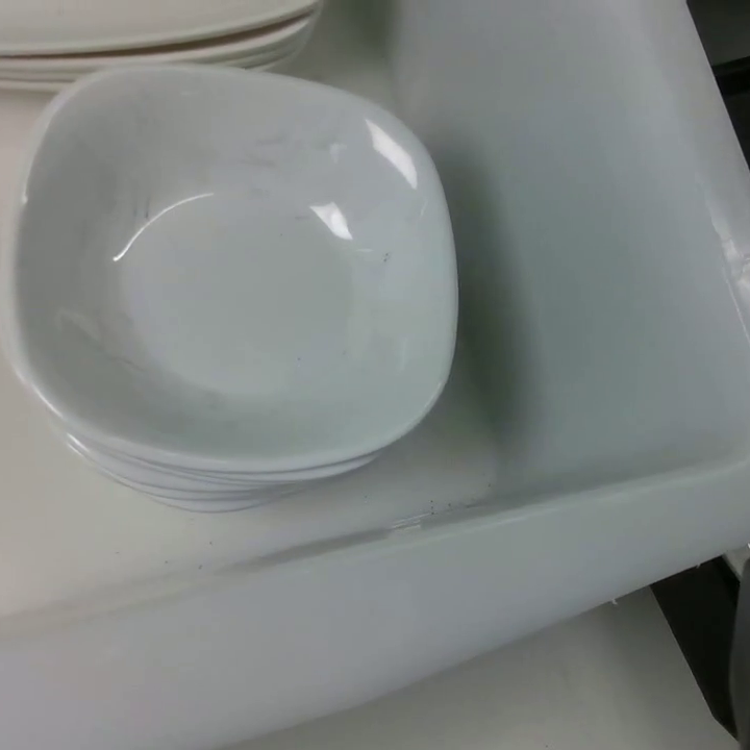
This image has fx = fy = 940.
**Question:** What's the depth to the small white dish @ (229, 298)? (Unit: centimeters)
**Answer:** Approximately 28.2 cm

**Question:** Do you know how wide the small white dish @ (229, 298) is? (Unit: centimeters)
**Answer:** Approximately 12.2 cm

